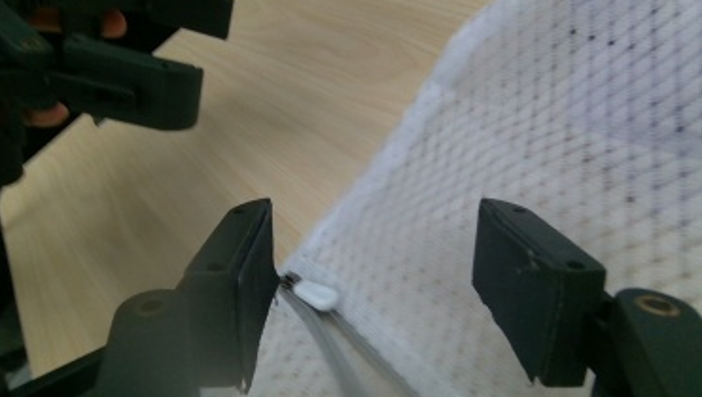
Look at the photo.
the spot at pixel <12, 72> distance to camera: 12.7 cm
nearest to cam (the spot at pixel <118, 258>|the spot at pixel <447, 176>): the spot at pixel <447, 176>
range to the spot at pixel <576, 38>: 15.9 cm
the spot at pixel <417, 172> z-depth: 17.5 cm
